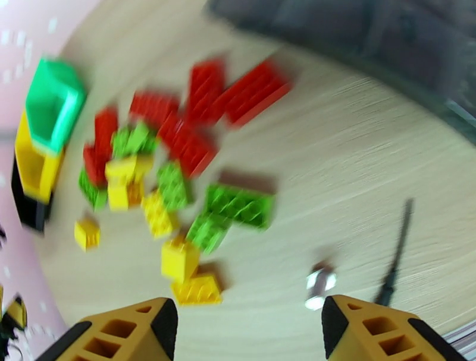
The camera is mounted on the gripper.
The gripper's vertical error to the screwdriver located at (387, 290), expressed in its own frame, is 0.086 meters down.
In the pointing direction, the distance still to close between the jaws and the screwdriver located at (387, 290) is 0.065 meters.
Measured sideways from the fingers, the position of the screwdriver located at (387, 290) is 0.128 meters right.
